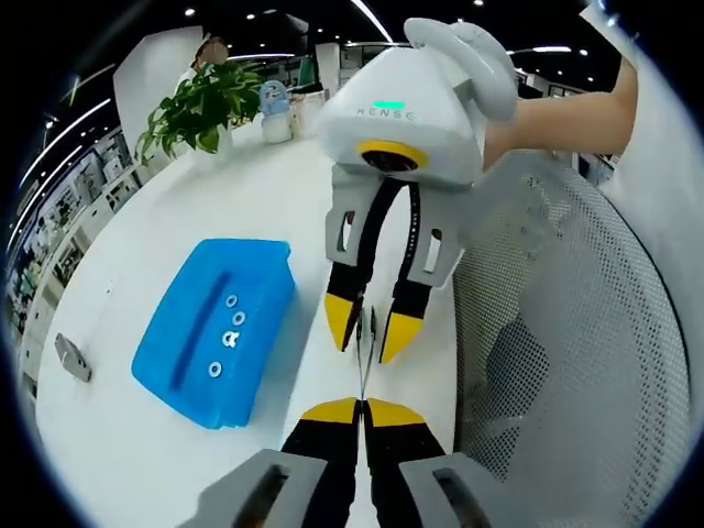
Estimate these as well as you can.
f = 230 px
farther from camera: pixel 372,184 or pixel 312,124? Pixel 312,124.
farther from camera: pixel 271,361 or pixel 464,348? Pixel 464,348.
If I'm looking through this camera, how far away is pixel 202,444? 0.128 m.
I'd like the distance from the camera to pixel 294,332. 0.201 m.
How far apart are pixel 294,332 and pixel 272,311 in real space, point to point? 0.030 m.
